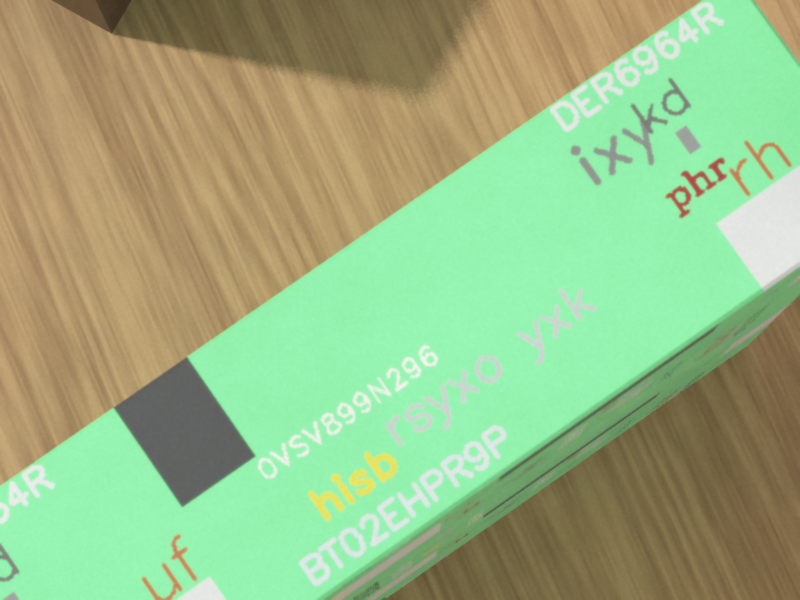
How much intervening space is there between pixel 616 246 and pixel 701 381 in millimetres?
288

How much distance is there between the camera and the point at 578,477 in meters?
0.901

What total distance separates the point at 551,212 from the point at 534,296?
0.017m

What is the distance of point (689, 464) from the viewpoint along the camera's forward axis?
901mm

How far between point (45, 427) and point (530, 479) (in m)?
0.198

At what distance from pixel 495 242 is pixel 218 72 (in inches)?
12.07

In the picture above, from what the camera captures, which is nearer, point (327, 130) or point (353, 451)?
point (353, 451)

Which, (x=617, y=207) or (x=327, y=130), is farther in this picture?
(x=327, y=130)

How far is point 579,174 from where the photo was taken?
0.622 m

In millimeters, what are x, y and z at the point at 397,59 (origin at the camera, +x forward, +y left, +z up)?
(915, 1, 68)

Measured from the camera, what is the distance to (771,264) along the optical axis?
62.0cm

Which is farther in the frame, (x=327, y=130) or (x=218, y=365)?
(x=327, y=130)

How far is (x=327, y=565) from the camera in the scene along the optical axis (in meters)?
0.614

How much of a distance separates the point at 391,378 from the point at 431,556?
0.198m

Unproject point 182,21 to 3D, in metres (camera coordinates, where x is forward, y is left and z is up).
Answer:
(0.916, 0.062, 0.079)

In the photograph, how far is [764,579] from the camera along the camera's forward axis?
0.898m

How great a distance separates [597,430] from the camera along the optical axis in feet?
2.433

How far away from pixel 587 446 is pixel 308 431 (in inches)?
7.85

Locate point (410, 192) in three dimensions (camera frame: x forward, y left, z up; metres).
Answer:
(0.910, -0.003, 0.030)

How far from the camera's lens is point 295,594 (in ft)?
2.013

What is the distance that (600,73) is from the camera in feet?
2.050
